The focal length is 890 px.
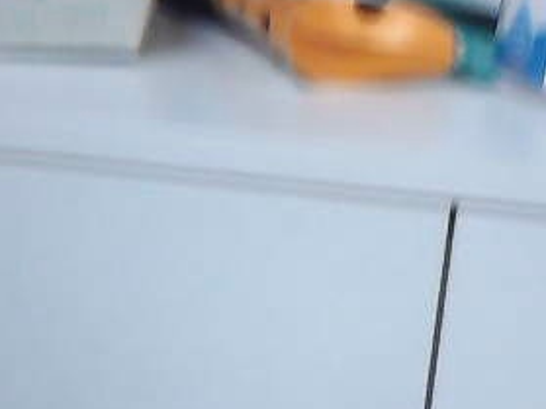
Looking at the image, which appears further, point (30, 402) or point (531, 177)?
point (30, 402)

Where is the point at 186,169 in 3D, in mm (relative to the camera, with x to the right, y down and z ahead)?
(-35, -14, 371)

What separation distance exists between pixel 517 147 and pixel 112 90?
0.607 feet

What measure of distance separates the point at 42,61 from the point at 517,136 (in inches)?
9.42

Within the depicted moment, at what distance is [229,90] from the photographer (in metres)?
0.430

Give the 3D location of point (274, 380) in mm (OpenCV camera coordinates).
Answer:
(1, 79, 397)

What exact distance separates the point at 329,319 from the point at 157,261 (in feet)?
0.257

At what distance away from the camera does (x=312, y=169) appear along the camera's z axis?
0.362 metres

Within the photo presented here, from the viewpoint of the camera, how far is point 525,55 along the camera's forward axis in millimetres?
440

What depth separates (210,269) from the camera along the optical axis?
383 millimetres

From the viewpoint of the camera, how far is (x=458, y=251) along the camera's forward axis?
0.360m

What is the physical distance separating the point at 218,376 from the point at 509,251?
14.2 cm

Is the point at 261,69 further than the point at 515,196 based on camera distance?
Yes

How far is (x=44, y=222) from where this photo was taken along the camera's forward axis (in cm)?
38.9

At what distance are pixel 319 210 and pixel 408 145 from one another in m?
0.045

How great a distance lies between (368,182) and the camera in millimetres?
359

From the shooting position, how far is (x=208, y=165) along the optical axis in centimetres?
36.9

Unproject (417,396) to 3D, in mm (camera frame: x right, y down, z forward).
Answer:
(64, 85, 386)

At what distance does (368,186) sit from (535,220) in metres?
0.068

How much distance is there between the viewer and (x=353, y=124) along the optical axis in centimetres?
38.9
